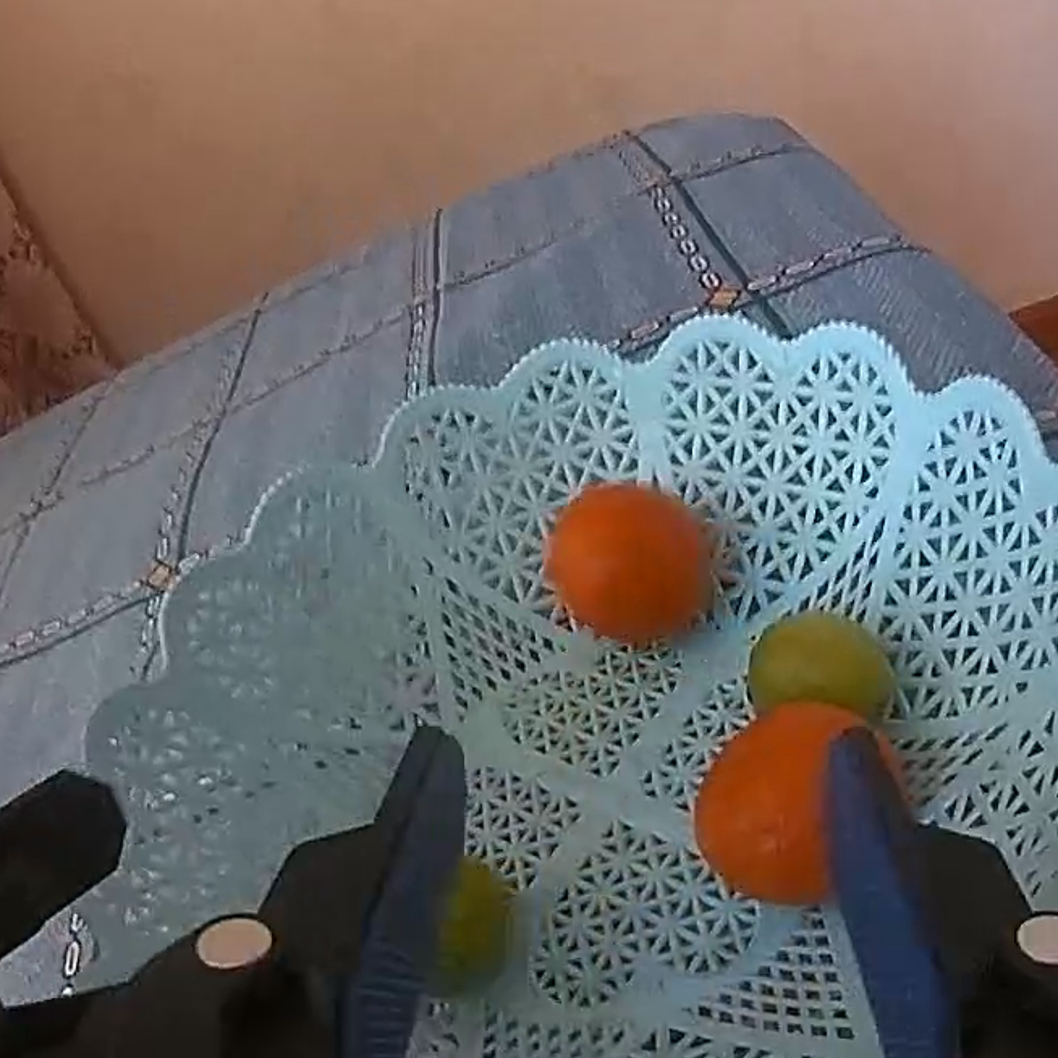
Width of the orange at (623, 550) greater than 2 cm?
Yes
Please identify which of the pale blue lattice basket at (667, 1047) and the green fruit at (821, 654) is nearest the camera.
The pale blue lattice basket
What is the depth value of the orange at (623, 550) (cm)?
Roughly 23.2 cm
